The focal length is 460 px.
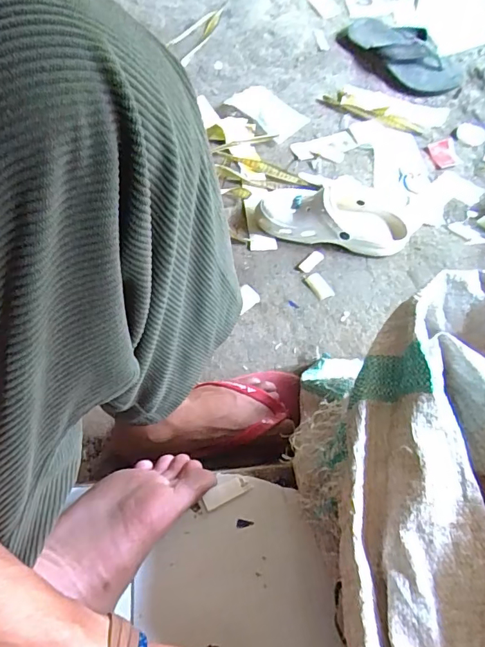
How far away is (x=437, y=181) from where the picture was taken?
83.8 centimetres

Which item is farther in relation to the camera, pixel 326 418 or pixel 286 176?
pixel 286 176

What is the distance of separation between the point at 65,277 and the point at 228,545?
350 mm

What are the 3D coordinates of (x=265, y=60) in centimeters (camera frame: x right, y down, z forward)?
(4.9, -54.8, 96.8)

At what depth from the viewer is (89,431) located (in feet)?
1.999

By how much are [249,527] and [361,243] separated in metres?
0.461

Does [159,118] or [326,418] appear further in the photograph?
[326,418]

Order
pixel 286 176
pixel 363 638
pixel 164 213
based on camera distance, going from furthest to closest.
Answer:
pixel 286 176
pixel 363 638
pixel 164 213

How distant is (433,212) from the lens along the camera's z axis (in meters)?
0.799

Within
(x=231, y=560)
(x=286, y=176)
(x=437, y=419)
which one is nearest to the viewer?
(x=437, y=419)

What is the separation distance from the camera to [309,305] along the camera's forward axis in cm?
69.7

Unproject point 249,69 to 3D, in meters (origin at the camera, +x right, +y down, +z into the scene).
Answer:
(0.015, -0.523, 0.956)

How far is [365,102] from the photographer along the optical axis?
35.70 inches

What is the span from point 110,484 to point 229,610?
161 millimetres

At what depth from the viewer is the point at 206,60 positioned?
945mm

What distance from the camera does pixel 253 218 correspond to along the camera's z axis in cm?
78.8

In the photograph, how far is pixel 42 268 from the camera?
0.627ft

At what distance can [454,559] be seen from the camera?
315 mm

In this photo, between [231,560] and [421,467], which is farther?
[231,560]

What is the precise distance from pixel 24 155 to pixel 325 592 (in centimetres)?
43.5

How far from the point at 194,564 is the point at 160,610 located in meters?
0.048

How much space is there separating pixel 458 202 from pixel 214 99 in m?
0.512

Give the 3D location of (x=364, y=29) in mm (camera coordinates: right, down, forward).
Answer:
(251, -605, 954)
